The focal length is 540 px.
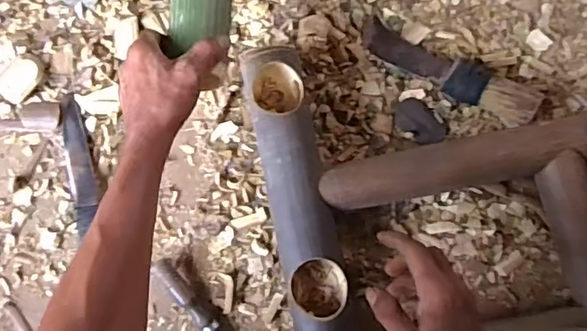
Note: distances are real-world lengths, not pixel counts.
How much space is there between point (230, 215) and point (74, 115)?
24.9cm

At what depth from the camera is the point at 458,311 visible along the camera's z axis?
480 millimetres

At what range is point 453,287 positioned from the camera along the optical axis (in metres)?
0.49

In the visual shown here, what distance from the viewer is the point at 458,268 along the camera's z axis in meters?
0.69

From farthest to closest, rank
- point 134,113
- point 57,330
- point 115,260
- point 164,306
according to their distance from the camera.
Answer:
point 164,306 > point 134,113 > point 115,260 > point 57,330

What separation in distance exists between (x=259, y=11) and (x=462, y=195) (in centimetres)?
35.1

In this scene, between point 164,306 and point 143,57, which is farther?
point 164,306

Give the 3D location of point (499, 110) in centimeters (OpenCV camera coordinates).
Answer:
(24.4, -6.6, 70.8)

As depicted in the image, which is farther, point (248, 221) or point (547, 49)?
point (547, 49)

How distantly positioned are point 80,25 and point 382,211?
47.8cm

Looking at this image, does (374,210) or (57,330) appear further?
(374,210)

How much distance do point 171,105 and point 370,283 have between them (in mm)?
342

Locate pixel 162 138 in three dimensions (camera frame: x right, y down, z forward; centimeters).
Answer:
(-11.9, -2.4, 46.9)

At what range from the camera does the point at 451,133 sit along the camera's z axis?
72.9 centimetres

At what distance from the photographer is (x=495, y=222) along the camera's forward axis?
70.2 cm

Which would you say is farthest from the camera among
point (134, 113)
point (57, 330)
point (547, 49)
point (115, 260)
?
point (547, 49)

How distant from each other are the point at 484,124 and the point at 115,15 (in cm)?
50.5

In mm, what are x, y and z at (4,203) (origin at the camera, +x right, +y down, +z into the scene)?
(-385, 51, 665)

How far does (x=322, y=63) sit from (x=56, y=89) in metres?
0.36

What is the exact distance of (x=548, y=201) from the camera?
684 millimetres

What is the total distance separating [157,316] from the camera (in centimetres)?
65.4

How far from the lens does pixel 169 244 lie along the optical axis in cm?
67.5

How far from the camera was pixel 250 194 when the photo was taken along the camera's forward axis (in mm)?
685
